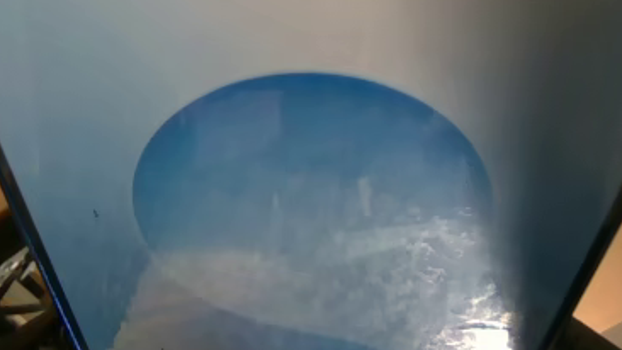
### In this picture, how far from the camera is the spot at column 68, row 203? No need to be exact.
It's roughly 3 inches from the lens.

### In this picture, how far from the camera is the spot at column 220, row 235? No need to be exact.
It's roughly 3 inches from the lens.

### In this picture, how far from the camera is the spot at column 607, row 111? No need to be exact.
It's roughly 2 inches from the lens.

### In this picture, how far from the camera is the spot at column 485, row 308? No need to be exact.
It's roughly 3 inches from the lens.

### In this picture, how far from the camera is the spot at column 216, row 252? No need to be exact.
It's roughly 3 inches from the lens.

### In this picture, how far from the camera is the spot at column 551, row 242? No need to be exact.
It's roughly 3 inches from the lens.

